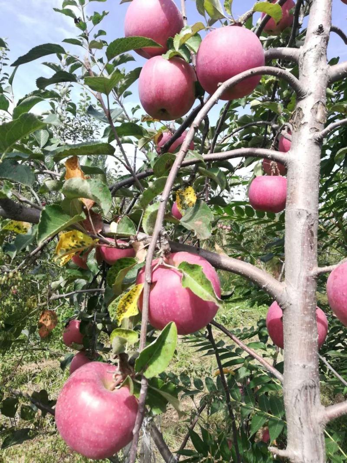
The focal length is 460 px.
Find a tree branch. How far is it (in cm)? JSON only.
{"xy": [237, 269], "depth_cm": 52.8}
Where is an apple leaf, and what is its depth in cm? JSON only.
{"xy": [158, 352], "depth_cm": 39.5}
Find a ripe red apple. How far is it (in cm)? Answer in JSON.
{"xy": [95, 412], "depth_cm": 44.1}
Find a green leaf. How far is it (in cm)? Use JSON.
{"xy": [83, 150], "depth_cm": 51.1}
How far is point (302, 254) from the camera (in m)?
0.511
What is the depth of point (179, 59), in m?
0.611
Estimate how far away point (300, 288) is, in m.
0.501
